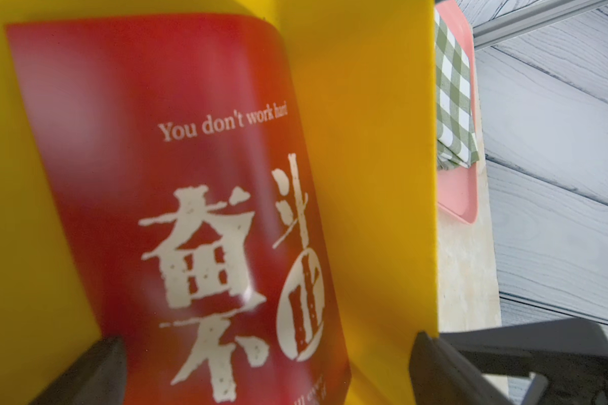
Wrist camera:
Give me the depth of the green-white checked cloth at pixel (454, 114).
~0.429 meters.
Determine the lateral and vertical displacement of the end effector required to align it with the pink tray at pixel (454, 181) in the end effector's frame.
Right 0.253 meters, then down 0.138 meters.
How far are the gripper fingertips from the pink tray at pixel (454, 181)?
~0.427 meters.
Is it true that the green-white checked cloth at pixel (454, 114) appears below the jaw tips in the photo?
No.
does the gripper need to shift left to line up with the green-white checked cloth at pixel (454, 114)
No.
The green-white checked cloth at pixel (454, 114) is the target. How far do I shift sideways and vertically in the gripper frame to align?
Right 0.248 meters, then down 0.062 meters.
